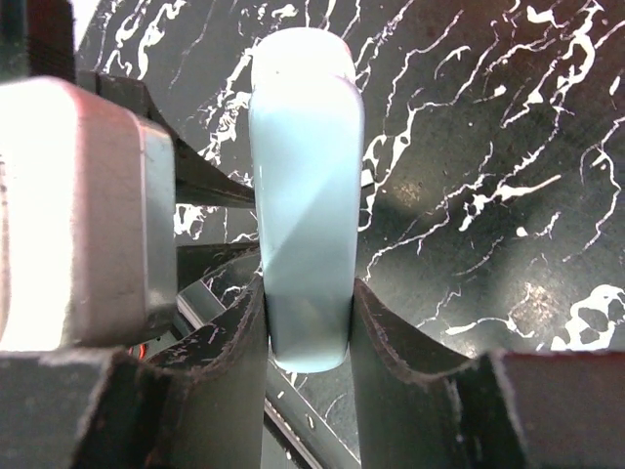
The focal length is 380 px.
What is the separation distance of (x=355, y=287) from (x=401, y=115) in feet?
0.584

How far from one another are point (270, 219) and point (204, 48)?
0.306 m

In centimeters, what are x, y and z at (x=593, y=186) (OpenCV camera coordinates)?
(16.0, -3.0, 21.9)

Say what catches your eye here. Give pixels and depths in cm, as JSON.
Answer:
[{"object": "pale blue stapler", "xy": [305, 195], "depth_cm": 10.5}]

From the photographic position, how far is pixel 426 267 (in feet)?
0.850

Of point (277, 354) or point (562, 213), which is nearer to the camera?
point (277, 354)

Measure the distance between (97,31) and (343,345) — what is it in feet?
1.516

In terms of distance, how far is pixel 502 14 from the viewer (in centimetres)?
24.1

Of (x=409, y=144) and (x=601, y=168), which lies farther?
(x=409, y=144)

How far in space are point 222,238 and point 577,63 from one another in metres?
0.281

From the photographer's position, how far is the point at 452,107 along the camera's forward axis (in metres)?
0.253

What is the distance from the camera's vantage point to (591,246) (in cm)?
21.9

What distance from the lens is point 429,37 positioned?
26.0 centimetres

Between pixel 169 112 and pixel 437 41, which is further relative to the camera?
pixel 169 112

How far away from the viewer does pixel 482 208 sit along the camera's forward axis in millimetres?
244

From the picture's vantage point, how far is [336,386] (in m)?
0.286

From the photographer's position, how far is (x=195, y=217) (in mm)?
348

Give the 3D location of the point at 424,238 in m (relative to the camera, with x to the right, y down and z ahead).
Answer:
(0.073, 0.000, 0.260)
